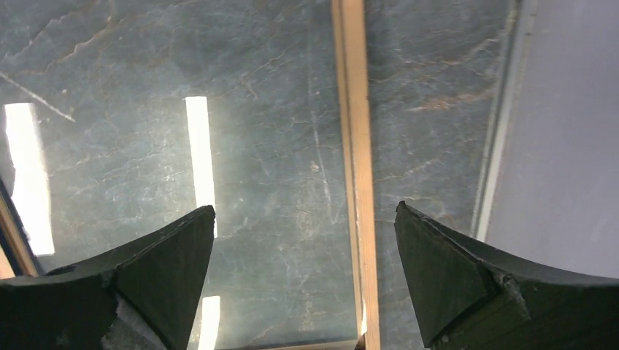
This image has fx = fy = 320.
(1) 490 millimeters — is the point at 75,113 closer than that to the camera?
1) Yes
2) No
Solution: 1
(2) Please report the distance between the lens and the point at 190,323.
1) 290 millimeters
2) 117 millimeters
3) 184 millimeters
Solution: 2
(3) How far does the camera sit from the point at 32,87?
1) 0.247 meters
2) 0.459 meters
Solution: 1
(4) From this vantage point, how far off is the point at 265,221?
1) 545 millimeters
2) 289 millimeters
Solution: 2
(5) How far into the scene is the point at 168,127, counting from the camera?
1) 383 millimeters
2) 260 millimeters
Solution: 2
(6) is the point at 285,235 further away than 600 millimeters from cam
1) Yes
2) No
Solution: 2
